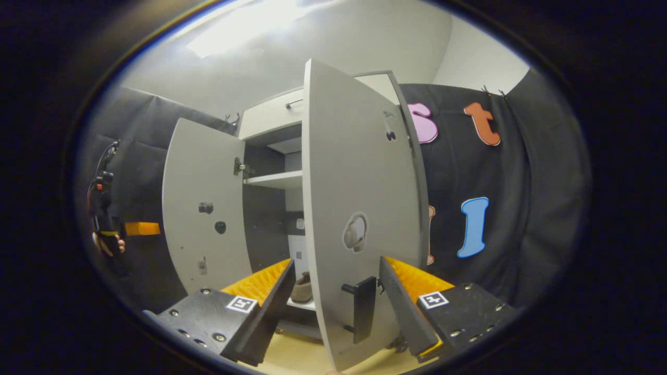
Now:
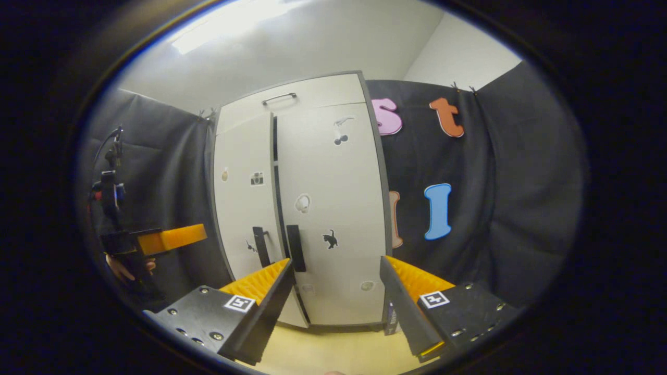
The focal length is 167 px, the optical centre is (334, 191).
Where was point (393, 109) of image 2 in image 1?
[427, 115]
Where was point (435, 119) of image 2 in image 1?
[471, 126]
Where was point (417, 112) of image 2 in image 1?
[451, 118]
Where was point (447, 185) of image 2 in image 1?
[484, 199]
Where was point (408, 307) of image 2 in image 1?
on the gripper
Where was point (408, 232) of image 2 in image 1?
[441, 250]
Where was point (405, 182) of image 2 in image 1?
[442, 195]
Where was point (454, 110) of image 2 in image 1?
[489, 116]
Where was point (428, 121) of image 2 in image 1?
[464, 128]
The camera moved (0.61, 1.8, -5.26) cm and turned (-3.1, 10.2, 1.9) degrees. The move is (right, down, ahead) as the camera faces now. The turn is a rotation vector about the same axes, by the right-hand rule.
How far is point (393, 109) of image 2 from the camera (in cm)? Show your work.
Same point in image 1: (427, 115)
Lens distortion: too large to triangulate
Estimated depth ~ 67.1 cm
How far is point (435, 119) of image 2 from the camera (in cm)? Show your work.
Same point in image 1: (471, 126)
Lens distortion: too large to triangulate
Estimated depth ~ 61.9 cm
